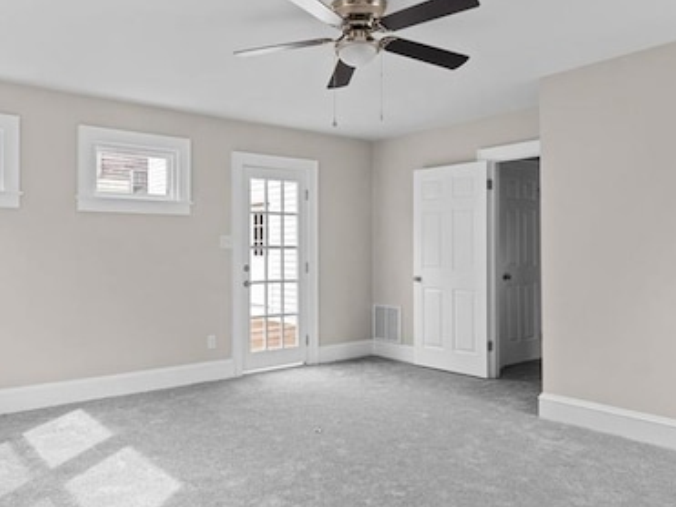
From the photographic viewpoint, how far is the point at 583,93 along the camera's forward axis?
14.2 feet

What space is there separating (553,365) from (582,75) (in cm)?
204

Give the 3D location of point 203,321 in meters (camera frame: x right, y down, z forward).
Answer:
(-1.27, 0.64, 5.32)

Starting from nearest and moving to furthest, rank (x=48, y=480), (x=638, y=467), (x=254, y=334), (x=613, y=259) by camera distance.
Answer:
(x=48, y=480)
(x=638, y=467)
(x=613, y=259)
(x=254, y=334)

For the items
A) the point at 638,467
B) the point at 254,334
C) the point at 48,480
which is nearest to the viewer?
the point at 48,480

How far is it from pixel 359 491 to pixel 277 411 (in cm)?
156

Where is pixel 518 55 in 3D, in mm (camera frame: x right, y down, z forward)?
(1157, -1287, 4088)

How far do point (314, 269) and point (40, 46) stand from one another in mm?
3521

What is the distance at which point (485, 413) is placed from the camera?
451cm

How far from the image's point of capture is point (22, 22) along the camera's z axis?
3.17m

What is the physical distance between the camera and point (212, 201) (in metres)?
5.42

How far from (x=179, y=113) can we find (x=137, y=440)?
9.76 ft

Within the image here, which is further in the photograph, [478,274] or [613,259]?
[478,274]

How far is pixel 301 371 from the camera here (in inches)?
231

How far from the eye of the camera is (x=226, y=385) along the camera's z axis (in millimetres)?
5147

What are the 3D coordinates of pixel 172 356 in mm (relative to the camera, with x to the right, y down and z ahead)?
(-1503, 933, 5081)

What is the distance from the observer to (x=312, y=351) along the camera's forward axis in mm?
6265

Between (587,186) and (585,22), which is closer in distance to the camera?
(585,22)

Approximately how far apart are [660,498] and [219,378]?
11.8ft

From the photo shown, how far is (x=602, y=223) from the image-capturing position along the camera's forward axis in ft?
13.9

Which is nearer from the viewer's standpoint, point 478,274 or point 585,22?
point 585,22

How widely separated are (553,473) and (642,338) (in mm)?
1250

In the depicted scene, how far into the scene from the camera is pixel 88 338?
4531 mm
